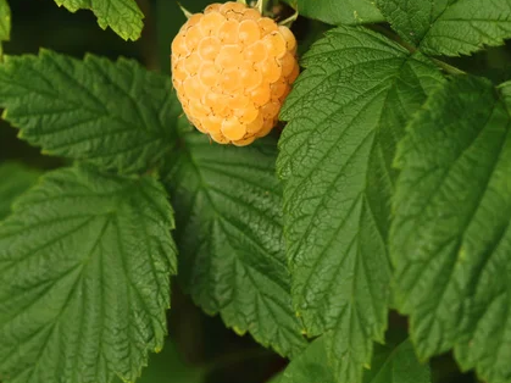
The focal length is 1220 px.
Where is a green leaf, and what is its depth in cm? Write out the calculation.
Location: (345, 186)
Endpoints: (338, 381), (357, 27)
Apparent span = √((357 - 338)² + (381 - 27)²) = 355 px
Actual span ≈ 4.9 cm
Distance = focal length × actual span / apparent span = 1220 × 4.9 / 355 = 16.8 cm
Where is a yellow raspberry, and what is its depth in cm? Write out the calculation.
Location: (233, 71)
Endpoints: (229, 3), (238, 145)
Apparent span = √((238 - 229)² + (145 - 3)²) = 142 px
Actual span ≈ 2.1 cm
Distance = focal length × actual span / apparent span = 1220 × 2.1 / 142 = 18.0 cm
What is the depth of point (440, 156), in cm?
16.0
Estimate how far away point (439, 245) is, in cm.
15.6
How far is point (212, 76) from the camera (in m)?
0.176
